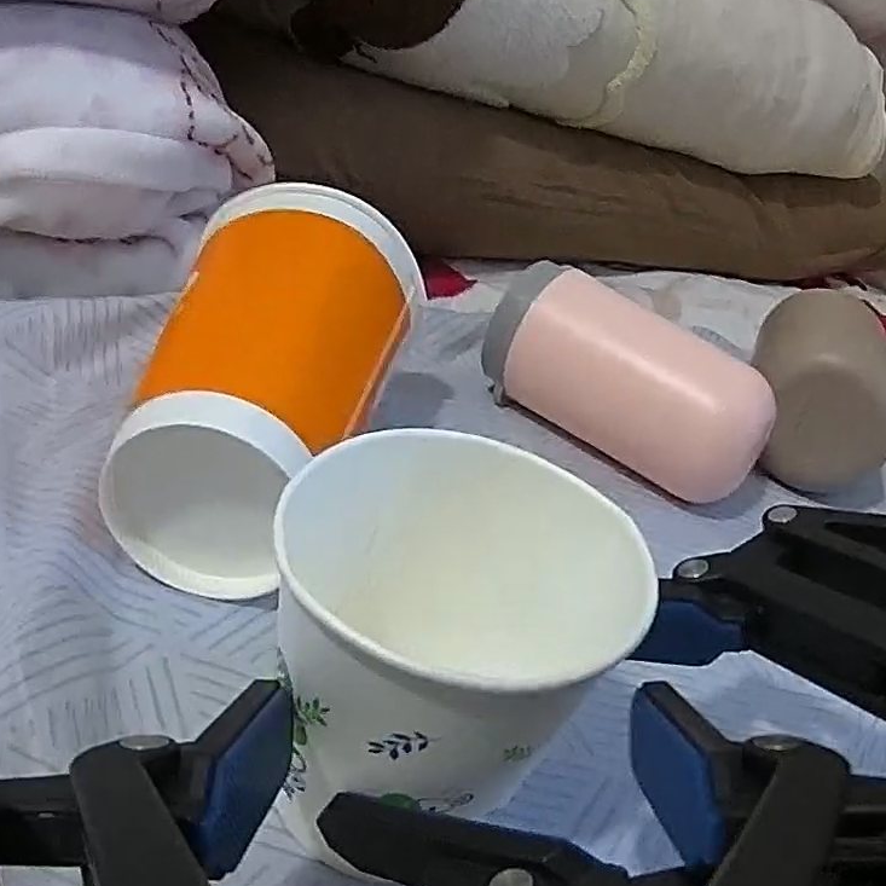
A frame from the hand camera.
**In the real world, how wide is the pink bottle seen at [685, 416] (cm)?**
6.0 cm

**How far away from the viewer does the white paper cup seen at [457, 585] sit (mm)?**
180 mm

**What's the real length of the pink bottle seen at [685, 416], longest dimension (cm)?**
12.2 cm

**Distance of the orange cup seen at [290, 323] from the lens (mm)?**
263 mm

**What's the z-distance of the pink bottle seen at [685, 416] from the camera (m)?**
0.341 m

